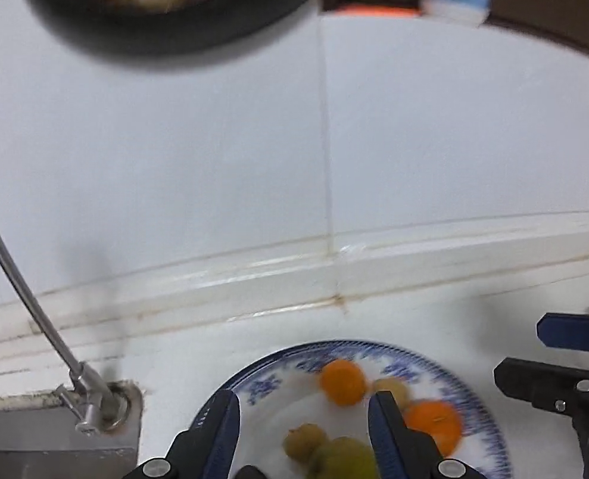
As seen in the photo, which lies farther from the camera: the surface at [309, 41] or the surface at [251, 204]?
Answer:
surface at [251, 204]
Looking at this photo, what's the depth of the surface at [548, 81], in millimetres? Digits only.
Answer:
256
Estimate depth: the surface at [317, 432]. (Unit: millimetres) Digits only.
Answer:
210
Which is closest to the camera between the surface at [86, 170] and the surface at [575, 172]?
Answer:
surface at [86, 170]
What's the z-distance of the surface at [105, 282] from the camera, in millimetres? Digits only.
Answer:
302
